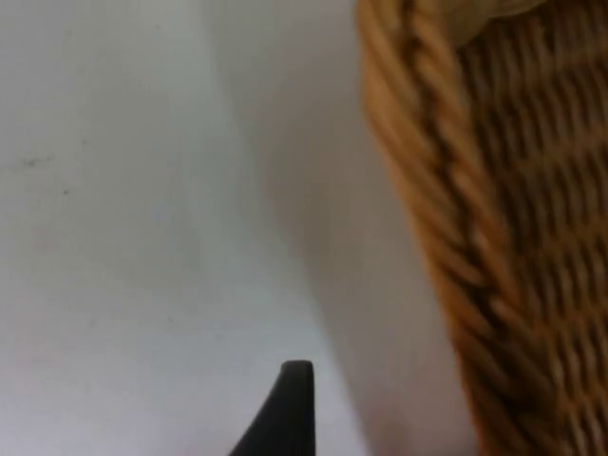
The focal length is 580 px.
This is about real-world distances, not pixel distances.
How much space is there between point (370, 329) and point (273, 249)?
0.127 feet

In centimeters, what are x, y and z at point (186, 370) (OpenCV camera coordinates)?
(-3.4, 3.7, 16.4)

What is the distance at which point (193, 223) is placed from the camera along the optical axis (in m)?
0.16

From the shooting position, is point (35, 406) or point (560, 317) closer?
point (35, 406)

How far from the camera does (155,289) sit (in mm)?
160

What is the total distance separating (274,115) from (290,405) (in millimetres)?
81

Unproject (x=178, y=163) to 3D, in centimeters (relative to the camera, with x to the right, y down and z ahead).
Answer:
(-3.5, -2.0, 15.9)

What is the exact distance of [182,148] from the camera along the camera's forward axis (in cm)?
15.9

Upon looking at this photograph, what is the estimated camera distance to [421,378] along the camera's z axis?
18.2cm

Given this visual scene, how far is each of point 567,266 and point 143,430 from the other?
0.14 m

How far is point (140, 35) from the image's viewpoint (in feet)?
0.51

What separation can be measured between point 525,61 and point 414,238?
0.206 feet

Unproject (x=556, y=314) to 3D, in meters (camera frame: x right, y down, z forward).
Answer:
(0.080, 0.024, 0.188)

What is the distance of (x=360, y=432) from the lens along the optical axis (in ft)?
0.58

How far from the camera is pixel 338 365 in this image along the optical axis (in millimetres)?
175

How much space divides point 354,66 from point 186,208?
6.4 cm

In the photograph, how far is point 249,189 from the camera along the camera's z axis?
0.16 meters

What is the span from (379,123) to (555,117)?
0.189ft

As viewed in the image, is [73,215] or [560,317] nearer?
[73,215]

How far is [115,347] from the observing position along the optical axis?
15.8cm
